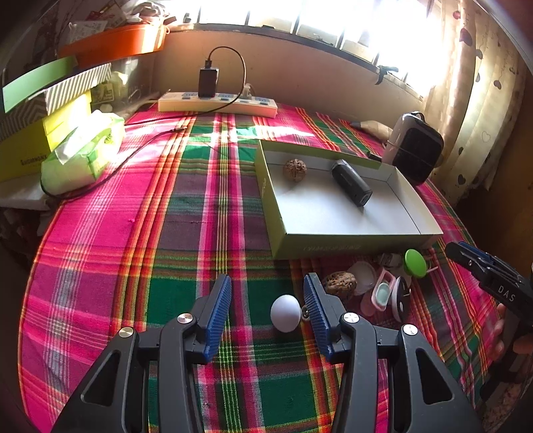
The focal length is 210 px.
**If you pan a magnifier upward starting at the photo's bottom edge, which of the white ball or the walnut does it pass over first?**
The white ball.

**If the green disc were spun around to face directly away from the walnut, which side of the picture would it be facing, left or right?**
Right.

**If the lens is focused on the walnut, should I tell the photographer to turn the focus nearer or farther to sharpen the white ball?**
Nearer.

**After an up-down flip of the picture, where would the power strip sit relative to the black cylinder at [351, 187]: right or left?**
Left.

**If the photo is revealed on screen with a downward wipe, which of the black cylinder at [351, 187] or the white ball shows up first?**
The black cylinder.

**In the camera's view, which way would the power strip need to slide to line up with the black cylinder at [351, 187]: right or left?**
Right.

